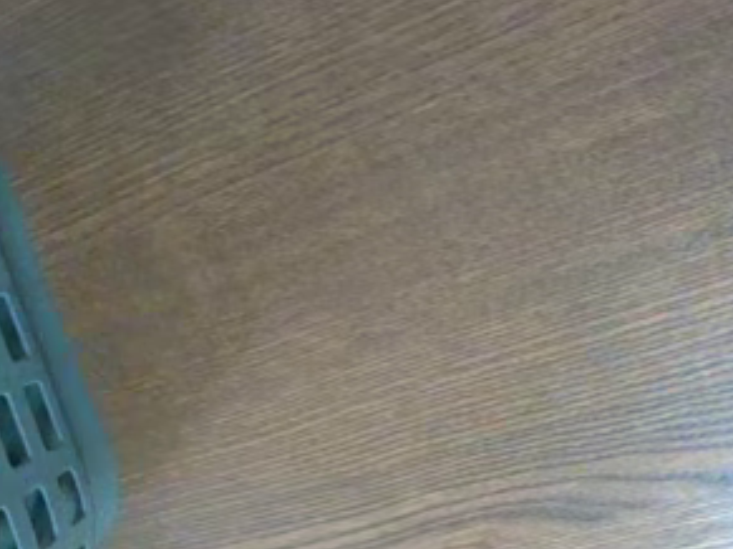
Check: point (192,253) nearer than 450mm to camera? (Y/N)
Y.
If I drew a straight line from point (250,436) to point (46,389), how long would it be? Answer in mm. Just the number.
85
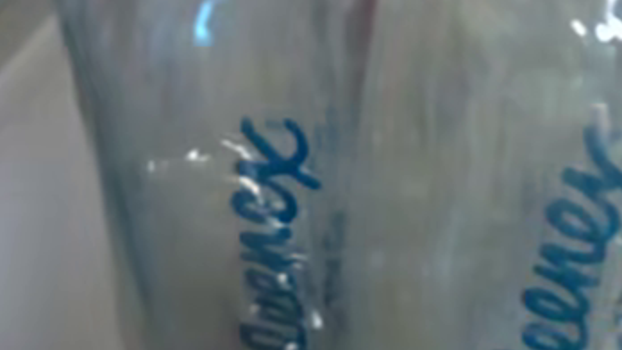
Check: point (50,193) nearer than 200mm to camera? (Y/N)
N.
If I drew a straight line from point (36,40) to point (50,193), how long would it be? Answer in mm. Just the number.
89
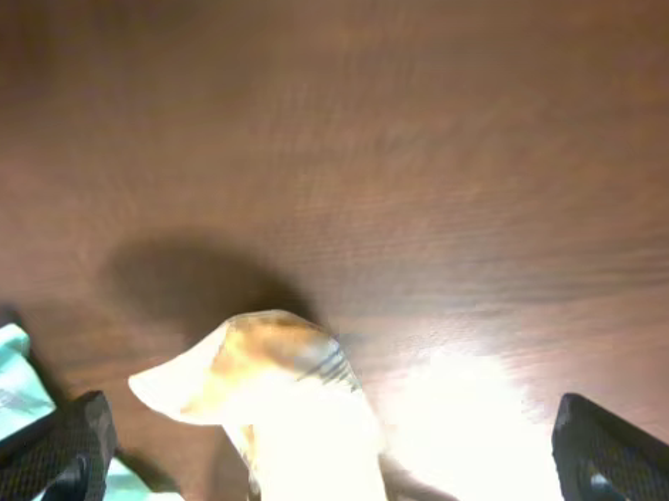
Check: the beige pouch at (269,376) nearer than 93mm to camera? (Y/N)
N.
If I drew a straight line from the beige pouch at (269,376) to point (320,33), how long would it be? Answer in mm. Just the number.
145
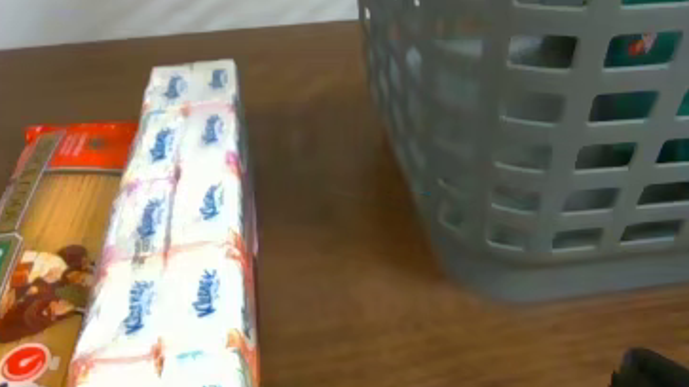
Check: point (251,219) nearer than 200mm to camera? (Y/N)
N.
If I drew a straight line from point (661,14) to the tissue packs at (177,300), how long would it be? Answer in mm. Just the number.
186
